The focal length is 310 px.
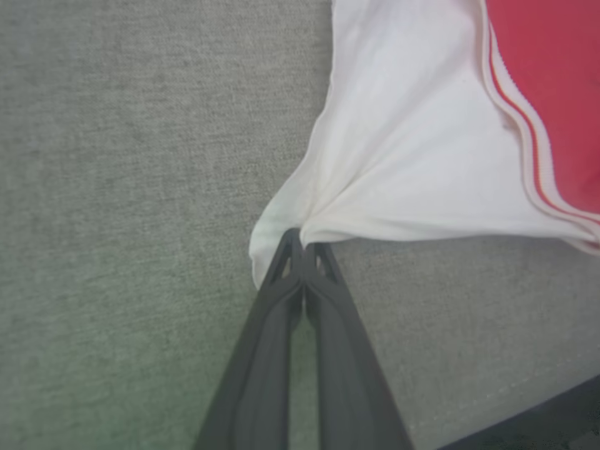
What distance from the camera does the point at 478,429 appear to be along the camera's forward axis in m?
0.104

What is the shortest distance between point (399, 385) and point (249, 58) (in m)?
0.133

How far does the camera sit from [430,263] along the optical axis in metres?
0.111

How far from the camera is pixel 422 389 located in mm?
104

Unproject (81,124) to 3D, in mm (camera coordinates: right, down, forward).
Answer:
(-75, -35, 105)

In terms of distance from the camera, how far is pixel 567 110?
129 mm

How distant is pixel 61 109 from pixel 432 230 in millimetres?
138

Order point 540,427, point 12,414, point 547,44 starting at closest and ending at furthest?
point 12,414 → point 540,427 → point 547,44

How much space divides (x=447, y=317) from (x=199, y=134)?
11.1 centimetres

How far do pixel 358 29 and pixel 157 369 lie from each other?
0.470 ft

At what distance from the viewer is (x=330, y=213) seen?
0.101 m

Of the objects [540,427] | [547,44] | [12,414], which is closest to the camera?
[12,414]

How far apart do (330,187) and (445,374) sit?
0.078 metres

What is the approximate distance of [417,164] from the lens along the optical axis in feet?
0.372

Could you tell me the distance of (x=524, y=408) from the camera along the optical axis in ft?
0.352

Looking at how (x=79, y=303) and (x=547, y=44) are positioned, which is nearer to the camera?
(x=79, y=303)

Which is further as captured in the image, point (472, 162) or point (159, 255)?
point (472, 162)

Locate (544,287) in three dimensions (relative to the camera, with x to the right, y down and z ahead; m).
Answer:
(0.099, 0.026, 0.116)

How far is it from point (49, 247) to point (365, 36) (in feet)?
0.448

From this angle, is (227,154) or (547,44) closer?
(227,154)

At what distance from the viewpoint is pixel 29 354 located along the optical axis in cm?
8.8

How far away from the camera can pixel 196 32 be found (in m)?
0.119

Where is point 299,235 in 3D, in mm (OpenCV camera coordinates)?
(0, 3, 98)
